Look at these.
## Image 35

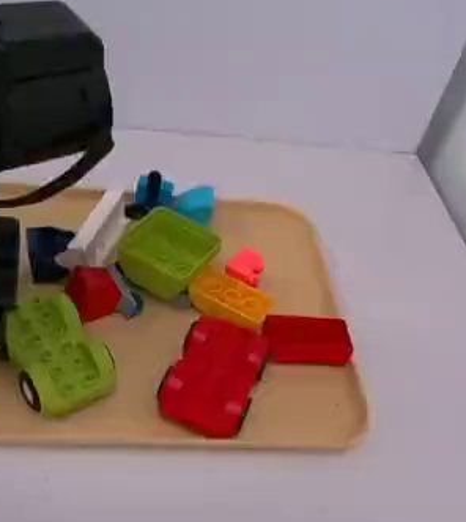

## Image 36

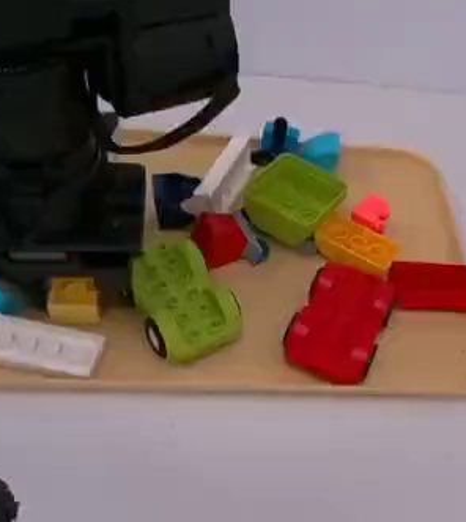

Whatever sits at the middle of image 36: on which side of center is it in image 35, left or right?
left
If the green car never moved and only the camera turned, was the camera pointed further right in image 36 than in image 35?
no
